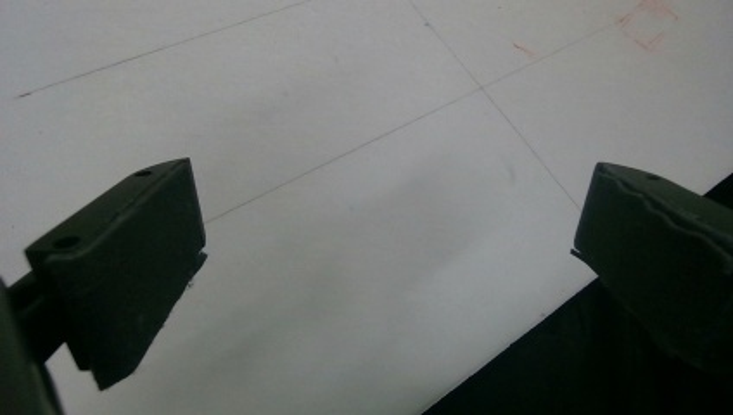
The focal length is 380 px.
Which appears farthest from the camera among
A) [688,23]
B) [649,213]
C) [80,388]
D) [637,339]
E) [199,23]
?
[688,23]

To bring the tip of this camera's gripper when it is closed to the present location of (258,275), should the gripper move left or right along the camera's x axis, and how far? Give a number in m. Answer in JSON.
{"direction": "left", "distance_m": 0.048}

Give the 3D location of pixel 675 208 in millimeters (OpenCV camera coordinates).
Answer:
(52, 0, 63)

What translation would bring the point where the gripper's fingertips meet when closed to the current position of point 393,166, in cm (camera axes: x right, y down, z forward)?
(0.8, -1.5, 6.9)

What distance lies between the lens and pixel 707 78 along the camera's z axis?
0.229 metres

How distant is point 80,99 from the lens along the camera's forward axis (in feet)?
0.549

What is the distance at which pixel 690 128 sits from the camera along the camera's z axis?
0.212 meters

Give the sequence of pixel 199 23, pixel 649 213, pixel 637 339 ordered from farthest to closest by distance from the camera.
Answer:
pixel 199 23 > pixel 637 339 > pixel 649 213

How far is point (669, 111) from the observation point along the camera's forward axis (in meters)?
0.215

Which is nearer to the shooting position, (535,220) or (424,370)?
(424,370)

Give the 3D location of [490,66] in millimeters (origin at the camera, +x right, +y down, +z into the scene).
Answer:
(68, -79, 208)

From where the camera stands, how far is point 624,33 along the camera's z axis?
0.764 feet

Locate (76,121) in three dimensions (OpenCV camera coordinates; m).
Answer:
(-0.127, -0.038, 0.163)

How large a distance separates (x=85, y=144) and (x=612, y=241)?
0.635ft

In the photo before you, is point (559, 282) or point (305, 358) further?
point (559, 282)

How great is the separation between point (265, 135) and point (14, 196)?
101 mm

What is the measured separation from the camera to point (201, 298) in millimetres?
144

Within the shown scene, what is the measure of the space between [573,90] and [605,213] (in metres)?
0.163

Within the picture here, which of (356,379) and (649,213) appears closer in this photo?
(649,213)

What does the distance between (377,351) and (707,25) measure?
0.299m

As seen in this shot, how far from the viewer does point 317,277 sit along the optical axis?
0.153 m

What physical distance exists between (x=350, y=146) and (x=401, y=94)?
0.042 m

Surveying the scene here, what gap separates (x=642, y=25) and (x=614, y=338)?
202 mm

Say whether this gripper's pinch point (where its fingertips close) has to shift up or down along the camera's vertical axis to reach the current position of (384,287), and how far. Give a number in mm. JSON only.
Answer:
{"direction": "down", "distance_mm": 38}

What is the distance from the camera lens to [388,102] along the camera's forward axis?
0.621ft

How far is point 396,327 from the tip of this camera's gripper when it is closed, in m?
0.068

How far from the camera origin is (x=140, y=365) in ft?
0.434
